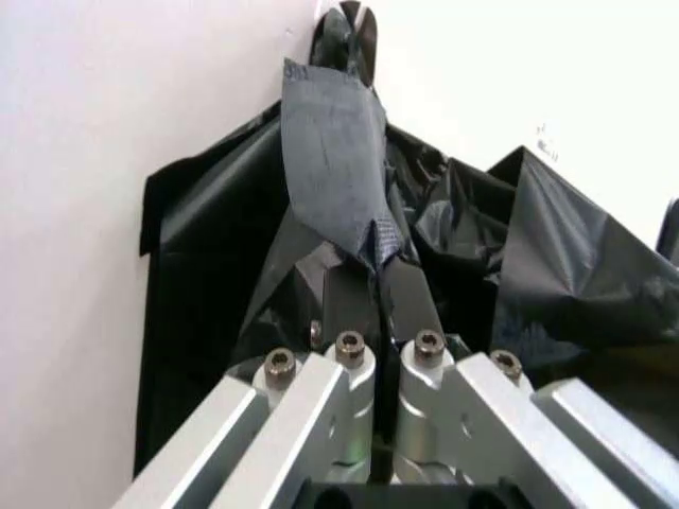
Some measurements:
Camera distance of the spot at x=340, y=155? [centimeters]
11.7 centimeters
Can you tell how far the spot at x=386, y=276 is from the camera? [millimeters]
108 millimeters
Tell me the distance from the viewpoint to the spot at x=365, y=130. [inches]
4.7 inches
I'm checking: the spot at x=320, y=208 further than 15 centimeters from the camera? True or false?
false
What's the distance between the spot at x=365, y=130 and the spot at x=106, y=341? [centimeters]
24.7 centimeters
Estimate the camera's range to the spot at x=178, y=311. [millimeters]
264 millimeters
